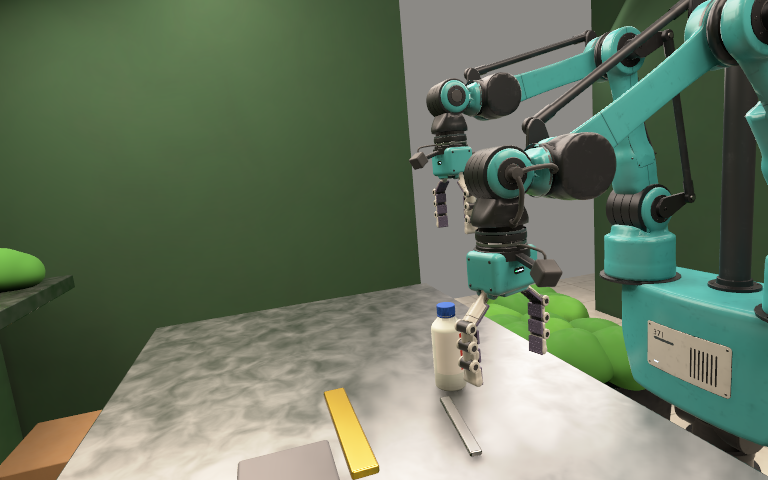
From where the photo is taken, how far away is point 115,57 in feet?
7.021

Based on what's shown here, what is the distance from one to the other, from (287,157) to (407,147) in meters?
0.725

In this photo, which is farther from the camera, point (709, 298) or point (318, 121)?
point (318, 121)

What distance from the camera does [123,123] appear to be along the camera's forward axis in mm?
2184

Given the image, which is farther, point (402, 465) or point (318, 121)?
point (318, 121)

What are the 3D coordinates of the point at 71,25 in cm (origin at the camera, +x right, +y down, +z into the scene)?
(-150.3, -103.2, 207.2)

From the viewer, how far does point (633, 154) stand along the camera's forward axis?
95.8cm

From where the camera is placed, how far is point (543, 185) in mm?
521

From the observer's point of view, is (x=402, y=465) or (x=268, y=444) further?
(x=268, y=444)

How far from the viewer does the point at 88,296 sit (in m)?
2.233

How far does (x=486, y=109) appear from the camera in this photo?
831 millimetres

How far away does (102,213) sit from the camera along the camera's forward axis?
7.236ft

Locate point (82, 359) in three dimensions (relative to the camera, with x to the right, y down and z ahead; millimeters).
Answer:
(-1582, 627, 2260)

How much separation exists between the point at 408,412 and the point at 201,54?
2.224m

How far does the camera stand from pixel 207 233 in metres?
2.363

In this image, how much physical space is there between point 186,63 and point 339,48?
819mm

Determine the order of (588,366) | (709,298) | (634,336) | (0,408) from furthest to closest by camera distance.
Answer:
(0,408), (588,366), (634,336), (709,298)

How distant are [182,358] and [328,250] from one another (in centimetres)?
158.4

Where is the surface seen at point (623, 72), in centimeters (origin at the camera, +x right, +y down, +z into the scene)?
(50.8, -35.6, 91.4)

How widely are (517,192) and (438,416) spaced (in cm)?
38.2

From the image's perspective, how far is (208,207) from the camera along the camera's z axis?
234.9 centimetres

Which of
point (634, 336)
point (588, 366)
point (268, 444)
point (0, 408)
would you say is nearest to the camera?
point (268, 444)

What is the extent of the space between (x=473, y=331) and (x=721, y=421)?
2.195 ft
